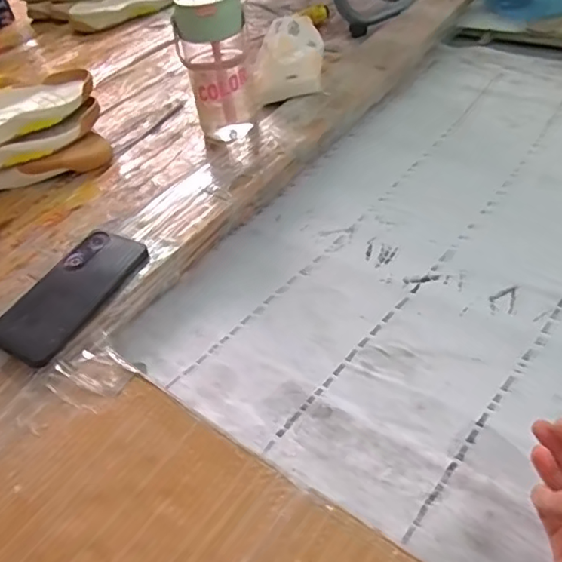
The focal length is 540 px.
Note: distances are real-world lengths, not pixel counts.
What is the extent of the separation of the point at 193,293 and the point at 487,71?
0.636 m

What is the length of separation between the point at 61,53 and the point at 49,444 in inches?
35.50

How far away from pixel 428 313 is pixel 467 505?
0.194 meters

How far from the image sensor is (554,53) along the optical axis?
925 mm

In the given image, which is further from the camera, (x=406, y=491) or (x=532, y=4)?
(x=532, y=4)

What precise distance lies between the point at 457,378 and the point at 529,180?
0.325 metres

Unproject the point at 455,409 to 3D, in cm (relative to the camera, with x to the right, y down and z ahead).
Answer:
(14.9, 11.0, 47.2)

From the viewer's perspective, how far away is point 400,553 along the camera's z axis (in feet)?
1.200

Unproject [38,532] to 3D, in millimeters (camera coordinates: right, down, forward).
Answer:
(-179, 185, 399)

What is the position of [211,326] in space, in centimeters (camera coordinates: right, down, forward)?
(-7.3, 4.8, 57.1)

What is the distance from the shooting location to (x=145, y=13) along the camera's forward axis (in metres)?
1.137

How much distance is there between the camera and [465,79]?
0.889 m

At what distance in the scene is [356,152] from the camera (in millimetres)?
787

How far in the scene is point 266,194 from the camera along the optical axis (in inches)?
27.36

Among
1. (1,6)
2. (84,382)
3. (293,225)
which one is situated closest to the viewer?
(84,382)

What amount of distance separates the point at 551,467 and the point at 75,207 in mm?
584

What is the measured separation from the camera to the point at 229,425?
1.570 ft

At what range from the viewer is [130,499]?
0.408m

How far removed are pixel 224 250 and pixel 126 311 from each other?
160 mm

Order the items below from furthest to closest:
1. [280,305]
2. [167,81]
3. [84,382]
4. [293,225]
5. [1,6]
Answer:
[1,6] → [167,81] → [293,225] → [280,305] → [84,382]

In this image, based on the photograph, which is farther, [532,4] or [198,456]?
[532,4]

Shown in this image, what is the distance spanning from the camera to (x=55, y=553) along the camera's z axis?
0.387m

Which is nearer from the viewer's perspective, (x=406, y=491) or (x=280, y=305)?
(x=406, y=491)
